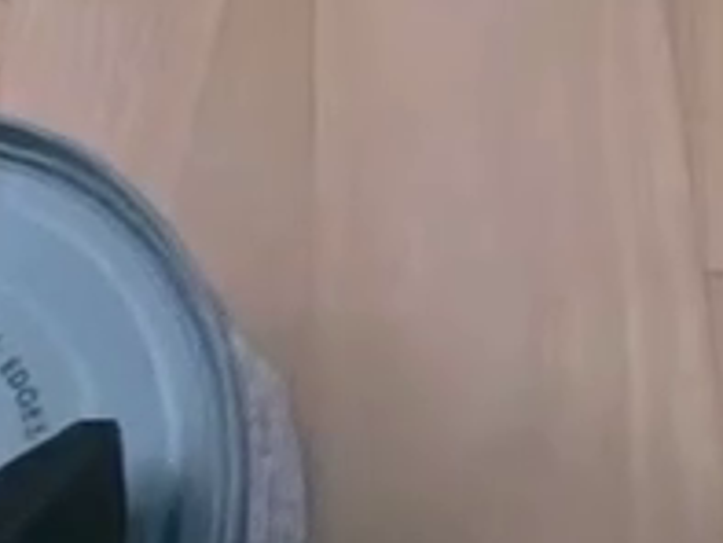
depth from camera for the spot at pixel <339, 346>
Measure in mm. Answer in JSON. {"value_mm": 145}
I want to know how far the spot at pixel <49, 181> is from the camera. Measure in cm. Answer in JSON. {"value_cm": 12.3}
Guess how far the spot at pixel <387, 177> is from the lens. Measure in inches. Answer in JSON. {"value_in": 6.0}
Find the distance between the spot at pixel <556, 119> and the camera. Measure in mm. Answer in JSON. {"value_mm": 151}
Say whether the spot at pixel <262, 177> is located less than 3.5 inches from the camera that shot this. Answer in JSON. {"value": false}
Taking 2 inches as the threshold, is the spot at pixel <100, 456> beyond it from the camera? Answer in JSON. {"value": true}
